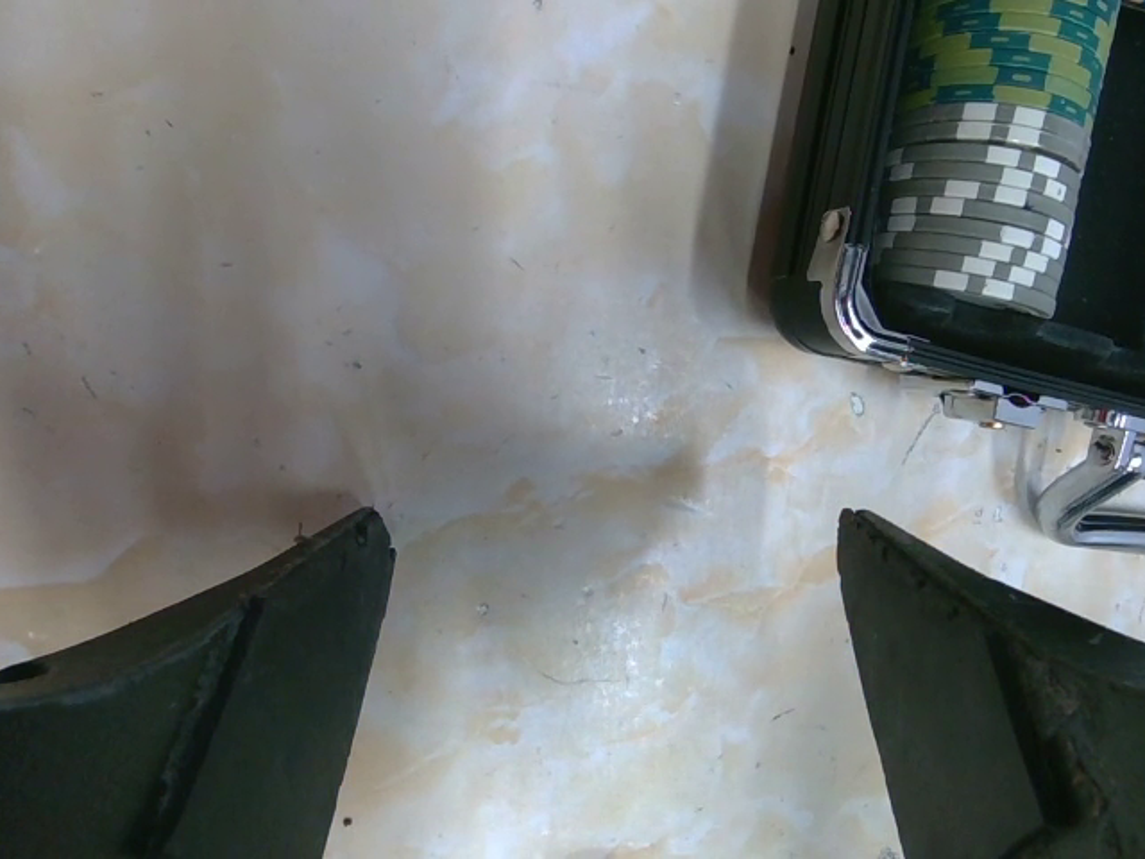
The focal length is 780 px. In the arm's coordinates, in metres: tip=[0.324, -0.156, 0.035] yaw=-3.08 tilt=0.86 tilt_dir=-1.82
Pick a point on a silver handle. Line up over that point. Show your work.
Silver handle: at (1133, 446)
Going straight down, the gripper lands at: (579, 512)
Error right in the picture: about 0.129 m
Error up in the picture: about 0.014 m
Picture right, in the arm's axes = (cos(yaw), sin(yaw)) = (cos(-3.08), sin(-3.08)) = (-0.998, -0.062)
Picture up, in the arm's axes = (-sin(yaw), cos(yaw)) = (0.062, -0.998)
Move = error right * picture right + error up * picture up = 0.129 * (-0.998, -0.062) + 0.014 * (0.062, -0.998) = (-0.128, -0.022) m
Target = tip + move = (0.324, -0.156) + (-0.128, -0.022) = (0.196, -0.178) m
Distance to move = sqrt((-0.128)^2 + (-0.022)^2) = 0.130 m
Already lined up (within 0.02 m)? 0.130 >= 0.02, so no
